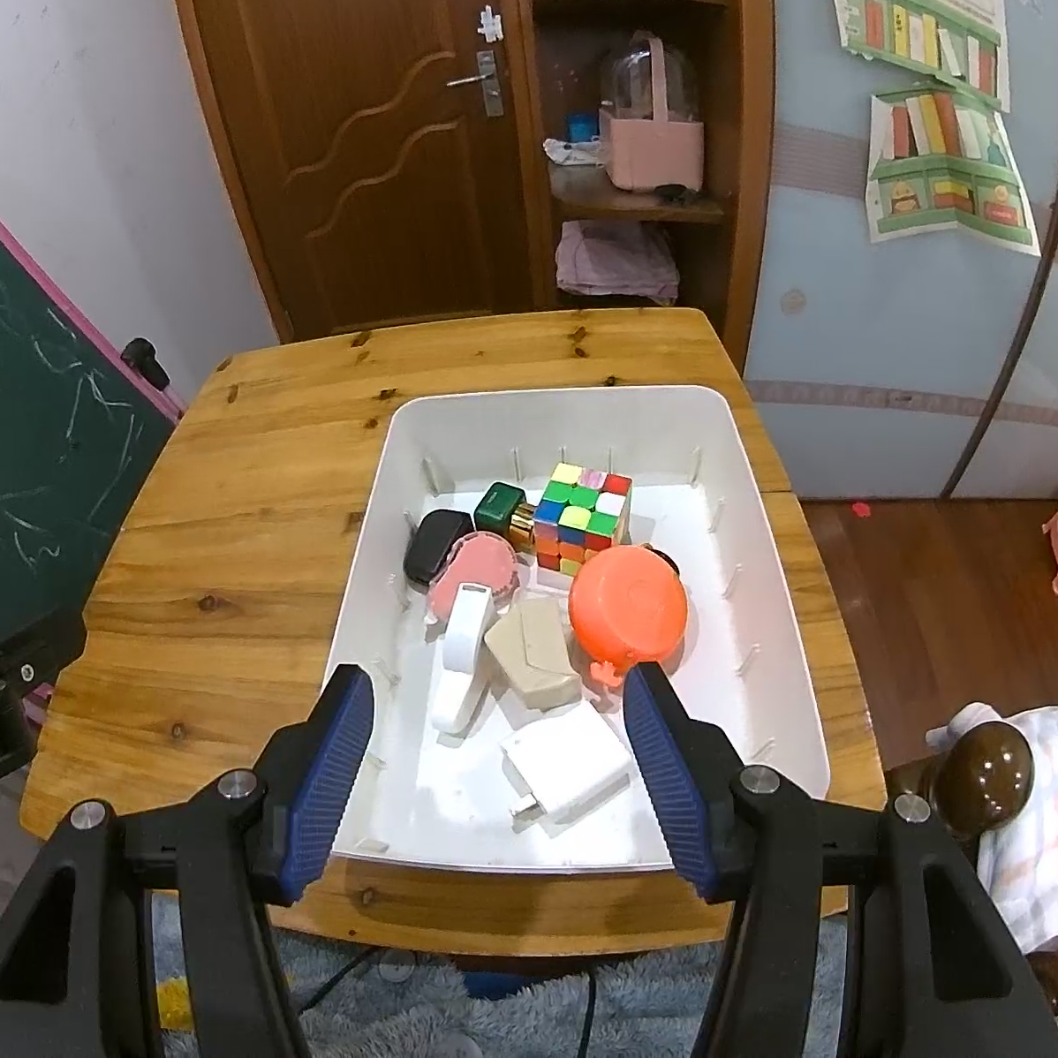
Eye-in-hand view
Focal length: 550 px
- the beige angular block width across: 4.1 cm
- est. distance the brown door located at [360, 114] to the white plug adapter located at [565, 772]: 153.3 cm
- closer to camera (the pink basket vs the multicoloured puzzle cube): the multicoloured puzzle cube
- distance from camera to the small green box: 38.3 cm
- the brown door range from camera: 109.1 cm
